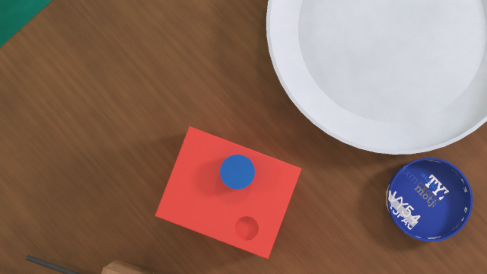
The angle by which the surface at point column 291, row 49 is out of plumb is 66°.
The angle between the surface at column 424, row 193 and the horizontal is 0°.
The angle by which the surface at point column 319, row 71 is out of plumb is 90°.
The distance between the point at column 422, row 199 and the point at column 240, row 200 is 6.2 in.
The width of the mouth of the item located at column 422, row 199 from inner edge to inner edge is 2.6 in.
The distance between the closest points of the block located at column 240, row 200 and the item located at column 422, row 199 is 3.0 in.
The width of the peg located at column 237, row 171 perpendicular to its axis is 1.0 in.
